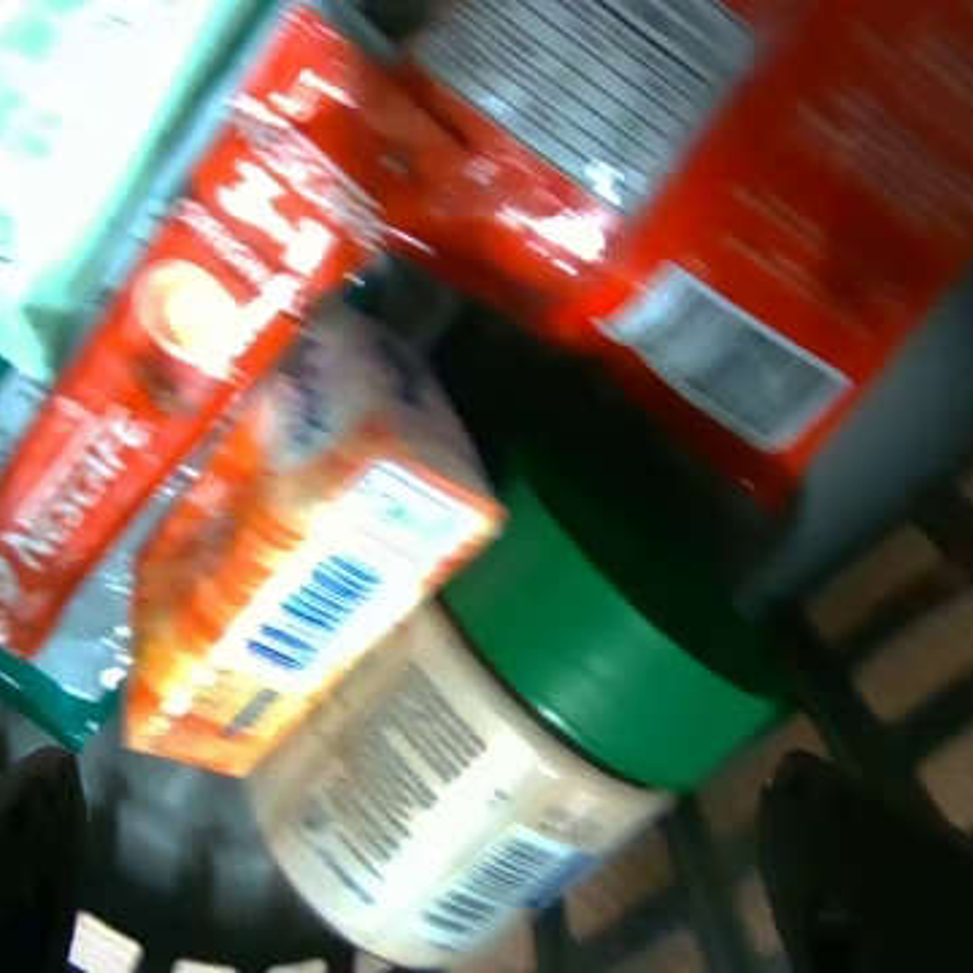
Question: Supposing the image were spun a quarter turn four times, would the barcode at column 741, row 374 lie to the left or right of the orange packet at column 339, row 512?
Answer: right

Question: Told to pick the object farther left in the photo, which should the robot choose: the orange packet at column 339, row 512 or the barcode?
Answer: the orange packet

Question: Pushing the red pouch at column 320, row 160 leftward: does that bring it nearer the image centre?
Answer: no

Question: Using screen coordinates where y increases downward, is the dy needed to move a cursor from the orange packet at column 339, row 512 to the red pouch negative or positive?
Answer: negative

